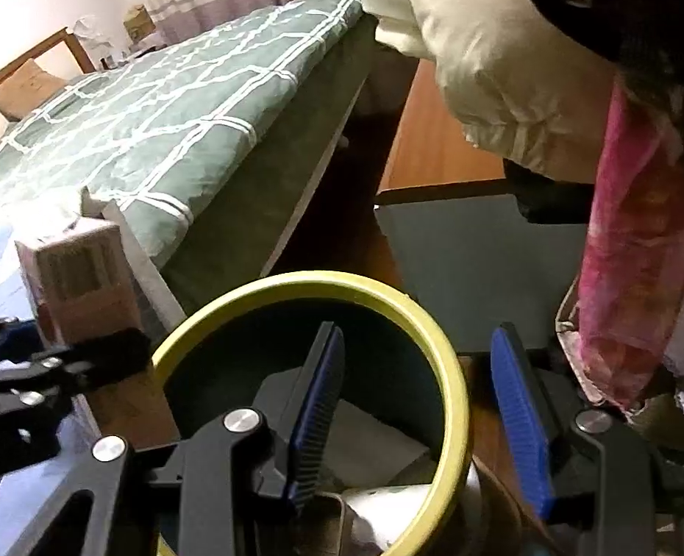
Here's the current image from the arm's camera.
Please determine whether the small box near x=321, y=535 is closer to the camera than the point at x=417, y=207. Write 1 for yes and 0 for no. 1
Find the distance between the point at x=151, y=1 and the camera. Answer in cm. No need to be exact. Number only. 275
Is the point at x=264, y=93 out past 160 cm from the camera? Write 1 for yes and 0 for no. 0
